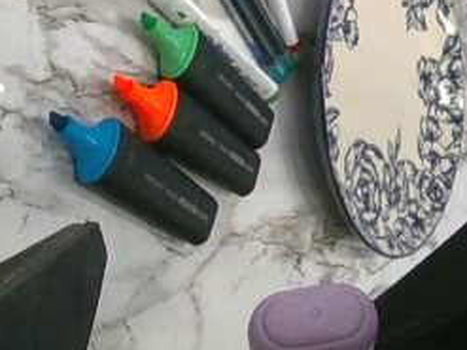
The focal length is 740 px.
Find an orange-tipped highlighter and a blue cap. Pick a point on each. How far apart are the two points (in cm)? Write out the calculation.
Orange-tipped highlighter: pixel (171, 120), depth ≈ 29.9 cm
Blue cap: pixel (91, 142), depth ≈ 26.7 cm
Gap across the image ≈ 2.4 cm
Depth gap = 29.9 - 26.7 = 3.2 cm
Total distance = sqrt(gap across the image^2 + depth gap^2) = sqrt(2.4^2 + 3.2^2) = 4.0 cm
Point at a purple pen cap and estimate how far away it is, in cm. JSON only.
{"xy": [311, 333], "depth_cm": 13.1}
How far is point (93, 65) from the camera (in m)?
0.284
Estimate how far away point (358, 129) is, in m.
0.456
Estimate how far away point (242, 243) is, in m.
0.370
